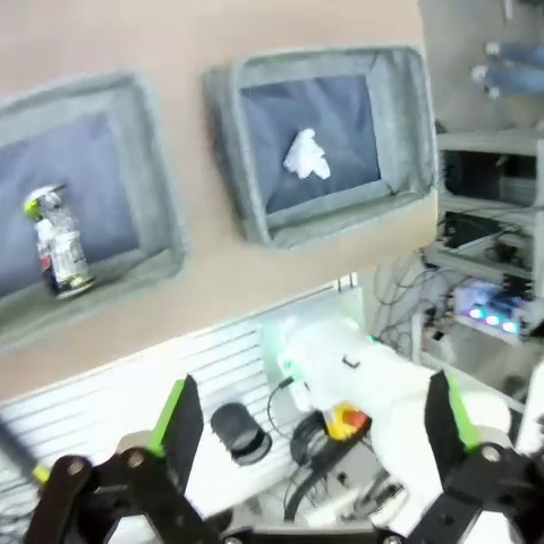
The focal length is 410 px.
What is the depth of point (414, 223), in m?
0.676
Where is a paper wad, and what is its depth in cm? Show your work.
Pixel: (307, 153)
Edges: (286, 168), (324, 149)
Size in pixels = √((324 − 286)² + (168 − 149)²) = 42 px
Actual size ≈ 5.6 cm
Distance = focal length × actual size ÷ size in pixels = 410 × 5.6 ÷ 42 = 54.7 cm
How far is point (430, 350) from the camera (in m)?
2.202
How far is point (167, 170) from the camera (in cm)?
37.3
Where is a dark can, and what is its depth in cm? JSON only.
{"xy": [53, 238], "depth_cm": 35.9}
